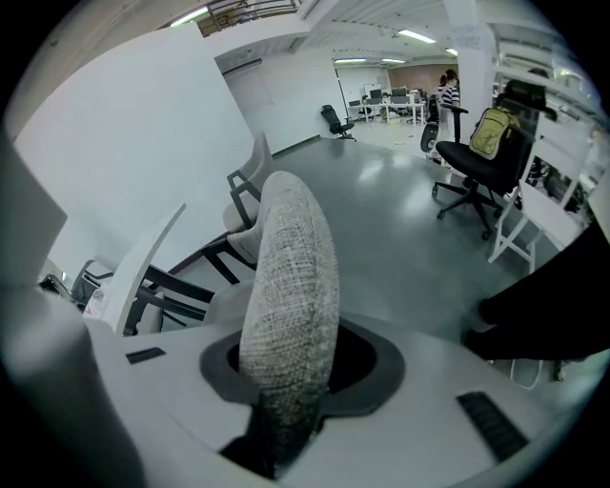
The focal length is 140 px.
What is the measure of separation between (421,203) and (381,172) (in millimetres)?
707

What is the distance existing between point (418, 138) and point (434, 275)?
12.492ft

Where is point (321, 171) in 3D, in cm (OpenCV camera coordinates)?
(23.0, -101.4, 195.2)

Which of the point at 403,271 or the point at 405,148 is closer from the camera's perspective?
the point at 403,271

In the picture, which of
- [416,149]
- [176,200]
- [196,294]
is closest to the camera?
[196,294]

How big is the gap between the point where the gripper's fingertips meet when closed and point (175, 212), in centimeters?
48.9

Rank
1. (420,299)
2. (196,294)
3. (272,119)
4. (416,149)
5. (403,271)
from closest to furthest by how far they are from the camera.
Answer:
(196,294)
(420,299)
(403,271)
(416,149)
(272,119)

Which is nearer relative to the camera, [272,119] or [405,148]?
[405,148]

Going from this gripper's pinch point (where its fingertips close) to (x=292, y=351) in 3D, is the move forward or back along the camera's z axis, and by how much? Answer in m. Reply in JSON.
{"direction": "back", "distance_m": 0.046}

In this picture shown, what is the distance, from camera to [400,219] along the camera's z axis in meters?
0.98

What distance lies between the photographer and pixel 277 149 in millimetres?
3435

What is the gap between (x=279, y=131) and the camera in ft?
10.33

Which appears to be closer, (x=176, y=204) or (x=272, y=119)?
(x=176, y=204)

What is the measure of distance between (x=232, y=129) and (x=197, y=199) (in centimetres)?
72.6

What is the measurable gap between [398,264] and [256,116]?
13.563 ft

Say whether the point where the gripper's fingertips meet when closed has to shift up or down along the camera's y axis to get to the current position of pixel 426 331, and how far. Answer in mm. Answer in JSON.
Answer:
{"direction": "down", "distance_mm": 387}

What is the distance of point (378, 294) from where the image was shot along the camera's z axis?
2.330ft

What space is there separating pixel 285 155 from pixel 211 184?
2.55 m

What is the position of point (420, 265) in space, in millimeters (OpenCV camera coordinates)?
(684, 145, 715)

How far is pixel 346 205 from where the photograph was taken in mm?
1279

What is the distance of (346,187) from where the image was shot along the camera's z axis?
148.4cm

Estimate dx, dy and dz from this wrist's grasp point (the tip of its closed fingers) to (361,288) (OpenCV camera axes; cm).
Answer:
(32.6, 21.7, 66.2)

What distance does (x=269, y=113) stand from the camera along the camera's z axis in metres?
2.80

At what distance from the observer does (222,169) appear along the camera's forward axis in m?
1.12

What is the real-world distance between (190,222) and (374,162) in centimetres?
236.4

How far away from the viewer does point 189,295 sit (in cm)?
44.8

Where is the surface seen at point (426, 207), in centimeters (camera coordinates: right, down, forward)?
(99.1, -27.8, 96.0)
